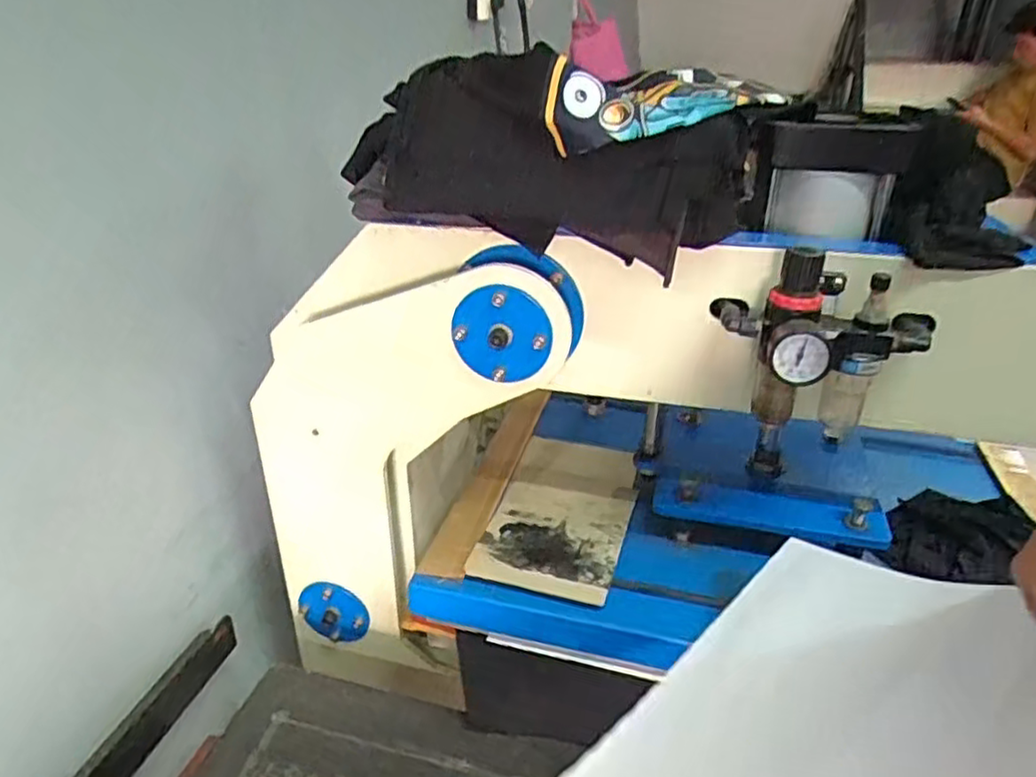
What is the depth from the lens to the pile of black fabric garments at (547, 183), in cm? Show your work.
Opposite edges: (357, 141), (739, 223)
Actual span parallel to the image plane ≈ 31.1 cm
Apparent span = √((739 - 357)² + (223 - 141)²) = 391 px
Focal length ≈ 690 px
Depth = focal length × actual span / apparent span = 690 × 31.1 / 391 = 54.9 cm
